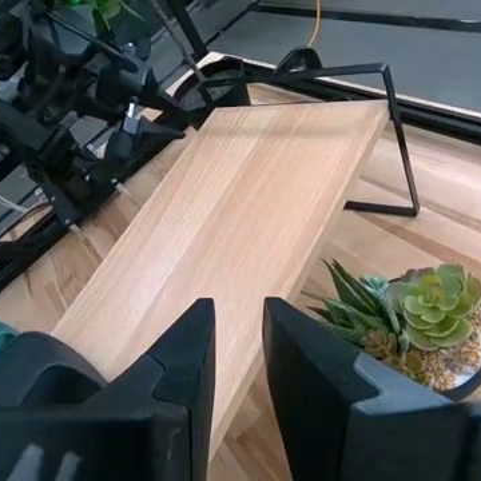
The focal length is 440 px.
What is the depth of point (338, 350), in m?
0.07
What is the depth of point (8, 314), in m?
0.71
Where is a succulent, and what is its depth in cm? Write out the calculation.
Position in the image: (436, 295)
Endpoints: (431, 269), (446, 347)
Size in pixels = sqrt((446 - 431)^2 + (347 - 269)^2) = 79 px
True size: about 5.9 cm
Distance from the camera = focal length * true size / size in pixels = 440 * 5.9 / 79 = 32.9 cm
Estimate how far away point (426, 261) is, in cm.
42.2
